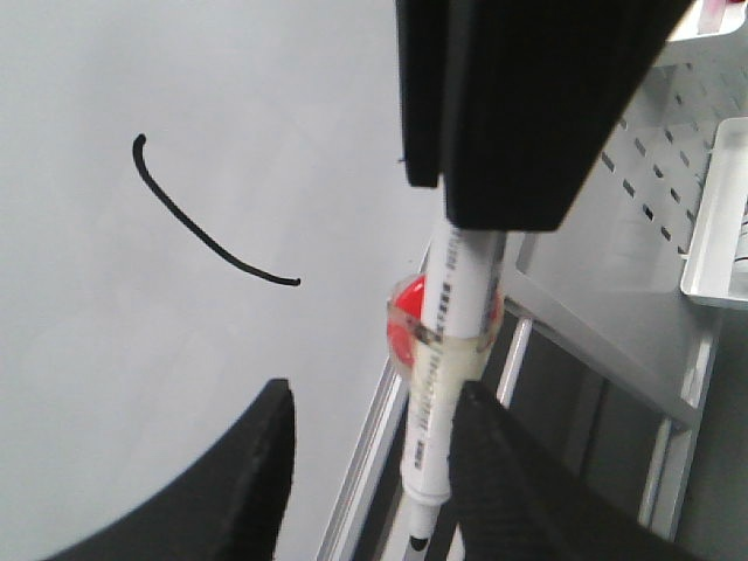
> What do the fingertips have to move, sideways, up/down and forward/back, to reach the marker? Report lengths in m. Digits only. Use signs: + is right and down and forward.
0.016, -0.012, 0.006
